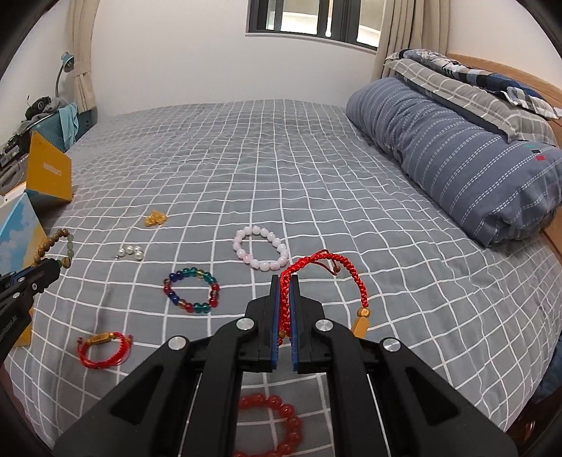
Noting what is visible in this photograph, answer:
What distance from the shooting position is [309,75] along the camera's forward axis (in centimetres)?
91.7

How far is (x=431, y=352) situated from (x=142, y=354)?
1.010 feet

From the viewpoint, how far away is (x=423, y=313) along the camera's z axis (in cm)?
21.5

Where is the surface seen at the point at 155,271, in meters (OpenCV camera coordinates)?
(-0.164, 0.053, 0.232)

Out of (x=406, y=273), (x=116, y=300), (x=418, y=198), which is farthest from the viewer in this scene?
(x=418, y=198)

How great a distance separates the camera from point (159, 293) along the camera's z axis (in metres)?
0.210

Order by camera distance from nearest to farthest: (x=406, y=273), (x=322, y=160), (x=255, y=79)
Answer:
(x=406, y=273)
(x=322, y=160)
(x=255, y=79)

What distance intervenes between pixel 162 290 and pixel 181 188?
25.2cm

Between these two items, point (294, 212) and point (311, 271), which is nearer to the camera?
point (311, 271)

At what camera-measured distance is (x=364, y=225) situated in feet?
1.110

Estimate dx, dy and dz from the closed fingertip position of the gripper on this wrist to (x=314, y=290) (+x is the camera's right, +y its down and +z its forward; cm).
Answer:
(3.0, 3.4, 11.1)

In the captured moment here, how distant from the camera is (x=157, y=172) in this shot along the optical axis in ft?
1.522

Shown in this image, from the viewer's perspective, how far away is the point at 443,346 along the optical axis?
176mm

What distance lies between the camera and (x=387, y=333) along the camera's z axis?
19.9cm

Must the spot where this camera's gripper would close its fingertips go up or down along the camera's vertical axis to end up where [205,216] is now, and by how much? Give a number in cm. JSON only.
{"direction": "up", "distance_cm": 5.6}

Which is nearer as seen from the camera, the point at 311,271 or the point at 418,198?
the point at 311,271

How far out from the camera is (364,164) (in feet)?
1.910

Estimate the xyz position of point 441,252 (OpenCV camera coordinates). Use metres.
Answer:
(0.251, 0.038, 0.285)

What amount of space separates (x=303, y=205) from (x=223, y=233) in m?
0.152

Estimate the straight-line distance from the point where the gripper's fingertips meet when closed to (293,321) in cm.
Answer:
4.7

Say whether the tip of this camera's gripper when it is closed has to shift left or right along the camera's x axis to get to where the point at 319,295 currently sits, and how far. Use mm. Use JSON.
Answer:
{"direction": "right", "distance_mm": 36}

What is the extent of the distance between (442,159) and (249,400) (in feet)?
1.724

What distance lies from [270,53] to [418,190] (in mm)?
956

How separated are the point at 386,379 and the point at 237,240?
0.835 ft

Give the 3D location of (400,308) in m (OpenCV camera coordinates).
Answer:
(0.136, 0.096, 0.223)

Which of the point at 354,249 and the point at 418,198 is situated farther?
the point at 418,198

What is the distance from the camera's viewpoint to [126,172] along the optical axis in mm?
461
